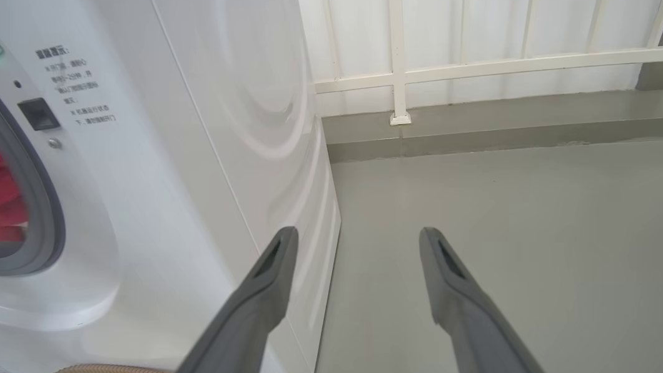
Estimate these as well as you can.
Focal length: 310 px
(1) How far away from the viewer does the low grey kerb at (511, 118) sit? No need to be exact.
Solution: 94 centimeters.
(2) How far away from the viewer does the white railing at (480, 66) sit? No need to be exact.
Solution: 92 centimeters.
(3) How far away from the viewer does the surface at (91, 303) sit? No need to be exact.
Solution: 35 centimeters.
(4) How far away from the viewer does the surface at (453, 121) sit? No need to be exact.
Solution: 100 centimeters.
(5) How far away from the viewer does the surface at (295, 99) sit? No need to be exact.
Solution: 47 centimeters.
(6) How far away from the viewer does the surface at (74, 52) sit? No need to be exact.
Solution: 17 centimeters.
